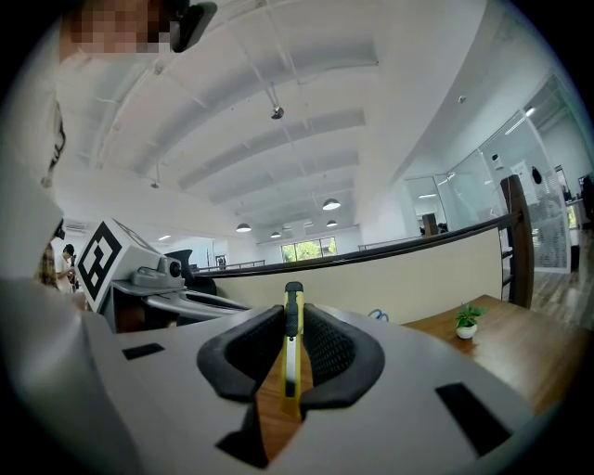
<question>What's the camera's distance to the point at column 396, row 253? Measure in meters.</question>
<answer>0.460 m or so.</answer>
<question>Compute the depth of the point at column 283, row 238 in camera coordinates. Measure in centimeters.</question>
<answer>About 584.0 cm from the camera.</answer>
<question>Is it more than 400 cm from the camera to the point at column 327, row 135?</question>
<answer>no</answer>
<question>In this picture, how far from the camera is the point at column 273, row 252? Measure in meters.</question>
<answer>Its depth is about 5.839 m.</answer>
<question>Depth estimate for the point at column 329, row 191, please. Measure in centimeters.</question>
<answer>Its depth is about 515.9 cm.</answer>
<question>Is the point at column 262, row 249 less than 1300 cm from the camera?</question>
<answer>yes</answer>
